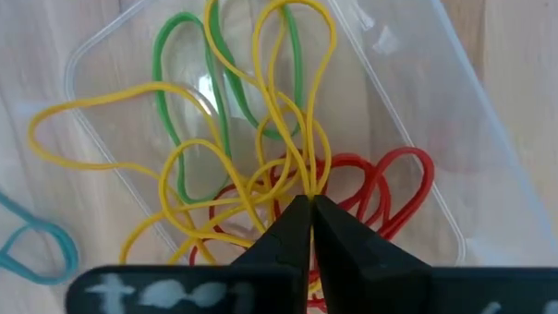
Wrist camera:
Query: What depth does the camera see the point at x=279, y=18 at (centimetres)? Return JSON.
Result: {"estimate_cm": 11.8}
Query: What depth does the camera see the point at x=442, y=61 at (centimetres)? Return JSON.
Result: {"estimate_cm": 11.6}
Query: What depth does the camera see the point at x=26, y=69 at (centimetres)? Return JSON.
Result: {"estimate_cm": 13.5}
